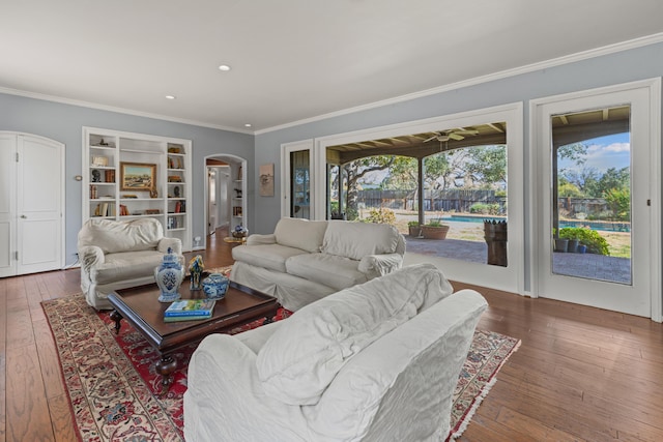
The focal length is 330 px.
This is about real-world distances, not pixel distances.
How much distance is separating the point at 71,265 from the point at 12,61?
2.96 m

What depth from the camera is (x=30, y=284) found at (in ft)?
14.0

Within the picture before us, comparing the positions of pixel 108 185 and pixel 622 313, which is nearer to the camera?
pixel 622 313

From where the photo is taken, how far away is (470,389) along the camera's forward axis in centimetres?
198

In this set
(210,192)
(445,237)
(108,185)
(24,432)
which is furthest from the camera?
(210,192)

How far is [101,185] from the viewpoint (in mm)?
5738

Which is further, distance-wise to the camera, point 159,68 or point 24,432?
point 159,68

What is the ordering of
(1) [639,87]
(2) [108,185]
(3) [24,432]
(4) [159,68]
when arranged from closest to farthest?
(3) [24,432], (1) [639,87], (4) [159,68], (2) [108,185]

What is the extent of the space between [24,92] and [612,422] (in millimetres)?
7135

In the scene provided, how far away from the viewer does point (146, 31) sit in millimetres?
2990

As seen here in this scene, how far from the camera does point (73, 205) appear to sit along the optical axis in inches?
206

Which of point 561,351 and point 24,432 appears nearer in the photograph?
point 24,432

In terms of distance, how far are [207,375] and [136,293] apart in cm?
178

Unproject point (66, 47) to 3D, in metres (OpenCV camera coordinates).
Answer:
(-2.63, -1.73, 3.29)

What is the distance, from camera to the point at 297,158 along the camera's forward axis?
6.78m

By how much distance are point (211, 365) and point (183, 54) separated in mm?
3397

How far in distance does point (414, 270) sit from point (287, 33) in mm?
2634

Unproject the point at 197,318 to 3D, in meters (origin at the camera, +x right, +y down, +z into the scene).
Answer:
(-0.85, 0.62, 2.11)

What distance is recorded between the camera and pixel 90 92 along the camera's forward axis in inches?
188

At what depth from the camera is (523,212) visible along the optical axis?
385cm

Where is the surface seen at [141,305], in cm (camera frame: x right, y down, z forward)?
(-134, 60, 234)

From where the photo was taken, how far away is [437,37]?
3098 mm

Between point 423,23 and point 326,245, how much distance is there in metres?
2.37
